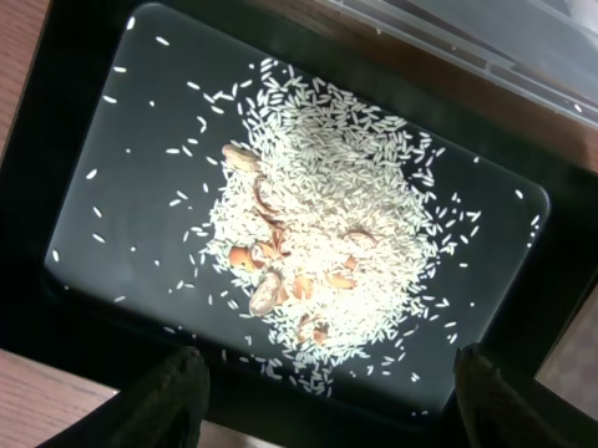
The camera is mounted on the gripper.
[request] What side-to-side motion aligns the claw with the black tray at 70,331 in centimeters?
[reply] left: 13.4
[request] Would the black tray at 70,331 remain out ahead of the end effector after it moves 4 cm forward? Yes or no?
[reply] yes
